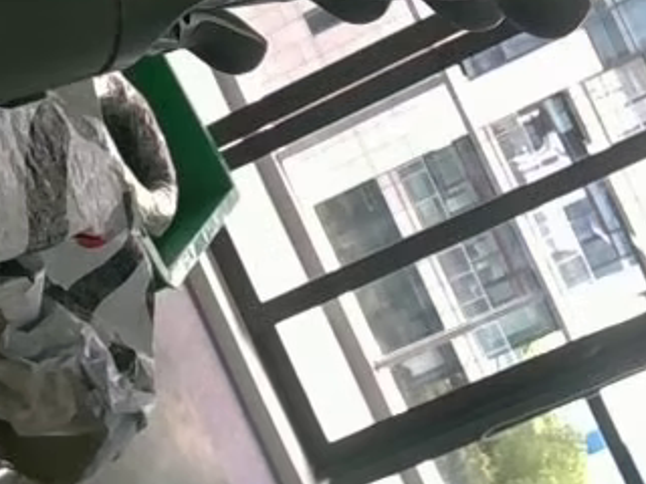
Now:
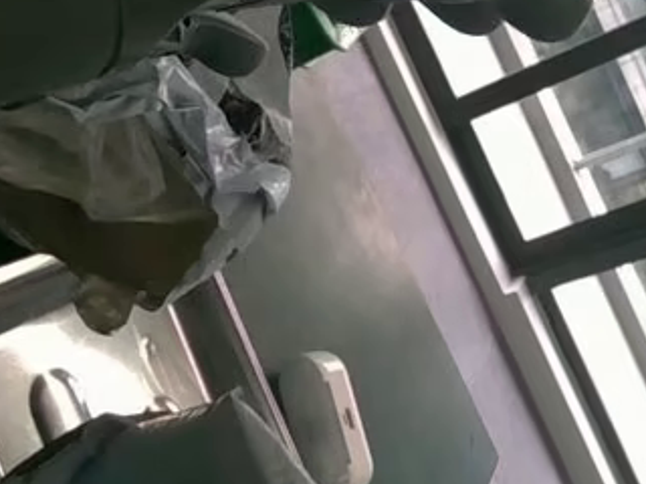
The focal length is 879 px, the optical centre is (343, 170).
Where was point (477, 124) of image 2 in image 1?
[281, 327]
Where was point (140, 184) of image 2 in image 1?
[61, 409]
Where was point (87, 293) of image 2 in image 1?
out of view
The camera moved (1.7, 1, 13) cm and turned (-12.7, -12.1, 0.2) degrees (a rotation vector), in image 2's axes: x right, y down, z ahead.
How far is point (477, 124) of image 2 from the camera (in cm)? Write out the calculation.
Same point in image 1: (281, 327)
Lens distortion: small
Corrected for the turn = (281, 327) rotated by (12.7, 12.1, -0.2) degrees = (468, 130)
Parallax in x = 468 - 477 = -9 px, too small to triangulate
Depth by eye ≈ 272.4 cm
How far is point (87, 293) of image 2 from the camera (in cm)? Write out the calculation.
Same point in image 1: out of view, so can't triangulate
Depth by eye ≈ 21.8 cm
